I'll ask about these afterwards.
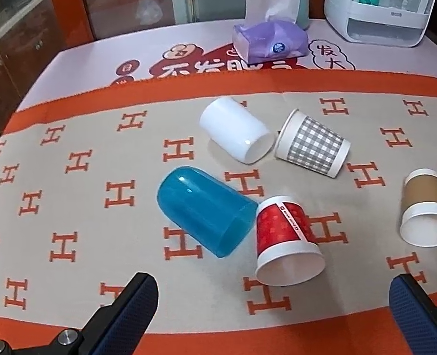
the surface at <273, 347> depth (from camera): 9.9 inches
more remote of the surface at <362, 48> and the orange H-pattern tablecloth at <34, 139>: The surface at <362, 48>
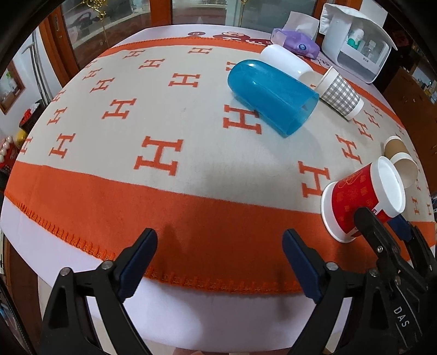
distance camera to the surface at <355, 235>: 4.6 inches
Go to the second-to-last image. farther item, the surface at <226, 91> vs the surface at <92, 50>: The surface at <92, 50>
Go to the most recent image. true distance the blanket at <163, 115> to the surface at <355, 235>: 9.7 inches
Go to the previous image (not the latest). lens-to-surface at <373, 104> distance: 17.8 inches
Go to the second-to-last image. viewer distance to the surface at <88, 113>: 19.9 inches
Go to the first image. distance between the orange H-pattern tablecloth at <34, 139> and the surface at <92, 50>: 13.1 inches
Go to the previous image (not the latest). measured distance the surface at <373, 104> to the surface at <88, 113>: 20.5 inches
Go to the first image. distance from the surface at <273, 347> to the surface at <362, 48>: 25.2 inches
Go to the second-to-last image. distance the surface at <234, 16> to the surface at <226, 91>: 15.7 inches
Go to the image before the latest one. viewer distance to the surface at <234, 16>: 29.3 inches
